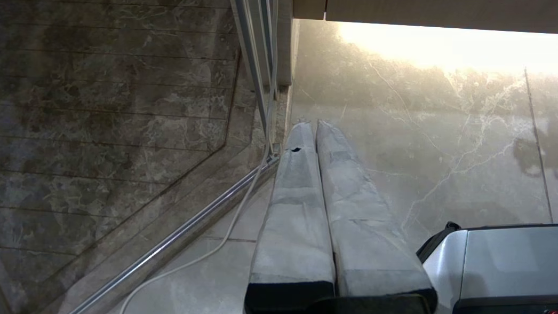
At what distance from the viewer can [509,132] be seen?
790 millimetres

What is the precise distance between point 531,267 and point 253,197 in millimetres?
496

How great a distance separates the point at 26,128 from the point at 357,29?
0.84 meters

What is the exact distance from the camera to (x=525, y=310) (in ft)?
1.49

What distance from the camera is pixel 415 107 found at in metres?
0.82

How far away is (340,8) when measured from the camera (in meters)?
0.62

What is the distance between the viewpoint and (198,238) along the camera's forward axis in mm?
724

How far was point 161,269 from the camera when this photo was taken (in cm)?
69.9

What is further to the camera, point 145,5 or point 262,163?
point 145,5

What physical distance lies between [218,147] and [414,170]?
0.44m

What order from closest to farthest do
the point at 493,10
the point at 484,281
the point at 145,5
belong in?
the point at 484,281, the point at 493,10, the point at 145,5

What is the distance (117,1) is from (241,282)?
2.631 feet

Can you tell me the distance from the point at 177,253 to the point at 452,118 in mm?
684

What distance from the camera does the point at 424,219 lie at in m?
0.73

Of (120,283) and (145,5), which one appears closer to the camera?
(120,283)

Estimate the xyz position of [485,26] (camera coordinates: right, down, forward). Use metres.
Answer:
(0.346, -0.218, 0.572)

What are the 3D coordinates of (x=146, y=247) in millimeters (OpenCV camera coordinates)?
(-262, 178, 692)

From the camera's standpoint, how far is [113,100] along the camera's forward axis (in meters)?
0.82

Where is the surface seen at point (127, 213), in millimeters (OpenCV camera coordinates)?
(-312, 115, 719)

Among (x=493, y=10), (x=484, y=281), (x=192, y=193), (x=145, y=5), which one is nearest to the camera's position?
(x=484, y=281)

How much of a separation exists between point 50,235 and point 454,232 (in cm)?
74.4

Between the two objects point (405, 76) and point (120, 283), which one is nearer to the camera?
point (120, 283)

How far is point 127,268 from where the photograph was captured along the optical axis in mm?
678
